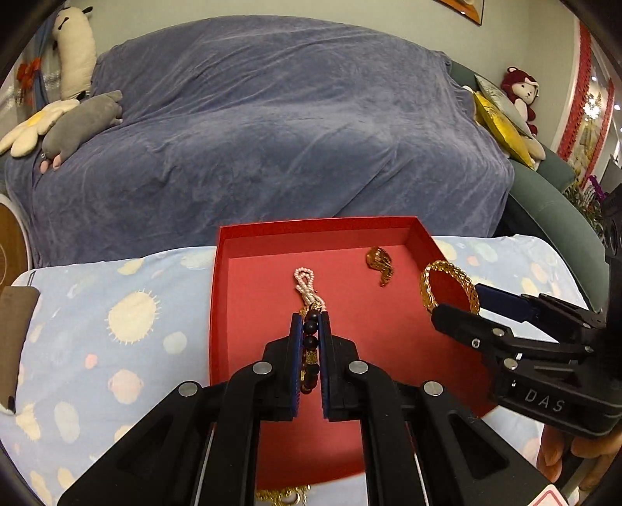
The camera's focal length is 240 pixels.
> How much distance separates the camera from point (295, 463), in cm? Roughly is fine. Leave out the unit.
14
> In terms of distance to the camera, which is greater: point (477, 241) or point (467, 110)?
point (467, 110)
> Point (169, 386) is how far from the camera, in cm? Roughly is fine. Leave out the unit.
16
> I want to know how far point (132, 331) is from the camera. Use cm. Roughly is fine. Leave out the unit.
19
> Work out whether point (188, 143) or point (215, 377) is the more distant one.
point (188, 143)
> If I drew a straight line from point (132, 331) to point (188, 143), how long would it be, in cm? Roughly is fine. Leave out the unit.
56
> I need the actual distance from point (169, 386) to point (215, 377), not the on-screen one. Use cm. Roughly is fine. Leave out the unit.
6
